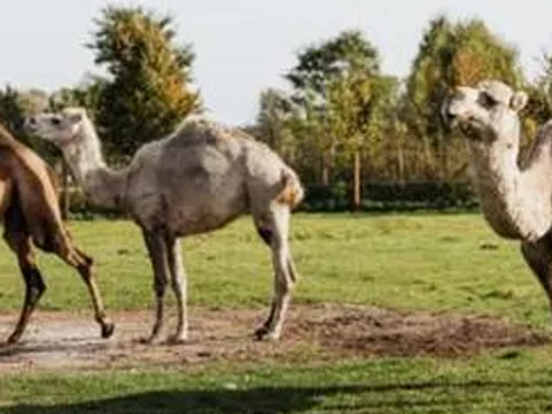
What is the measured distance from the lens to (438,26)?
224 ft

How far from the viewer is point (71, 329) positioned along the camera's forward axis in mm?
17574

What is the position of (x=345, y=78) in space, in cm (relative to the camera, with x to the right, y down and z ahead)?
(279, -520, 6154)

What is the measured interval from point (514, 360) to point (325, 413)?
10.8 feet

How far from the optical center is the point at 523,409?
11.3m

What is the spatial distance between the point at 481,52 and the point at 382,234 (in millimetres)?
29382

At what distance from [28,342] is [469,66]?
46.2m

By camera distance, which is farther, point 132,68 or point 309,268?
point 132,68

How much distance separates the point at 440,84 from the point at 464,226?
25572 mm

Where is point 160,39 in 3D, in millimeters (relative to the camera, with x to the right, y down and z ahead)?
(-4086, -5904, 53514)

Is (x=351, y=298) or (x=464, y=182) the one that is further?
(x=464, y=182)

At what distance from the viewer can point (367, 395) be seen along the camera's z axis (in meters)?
12.3

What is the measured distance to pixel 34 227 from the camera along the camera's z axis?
55.0ft

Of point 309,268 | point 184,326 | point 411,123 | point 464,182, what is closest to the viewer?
point 184,326

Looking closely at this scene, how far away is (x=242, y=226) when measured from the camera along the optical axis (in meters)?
39.4

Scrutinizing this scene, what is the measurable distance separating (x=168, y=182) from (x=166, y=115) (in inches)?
1408

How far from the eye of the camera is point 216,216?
16.7 meters

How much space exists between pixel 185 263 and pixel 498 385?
1439 cm

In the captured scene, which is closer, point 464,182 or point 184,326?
point 184,326

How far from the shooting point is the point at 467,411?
37.3 feet

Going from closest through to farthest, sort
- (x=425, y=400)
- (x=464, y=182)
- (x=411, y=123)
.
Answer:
(x=425, y=400) < (x=464, y=182) < (x=411, y=123)

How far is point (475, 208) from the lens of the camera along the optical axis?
49.8 meters

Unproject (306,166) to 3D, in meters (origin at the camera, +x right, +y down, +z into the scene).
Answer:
(1.11, -1.46, 55.43)
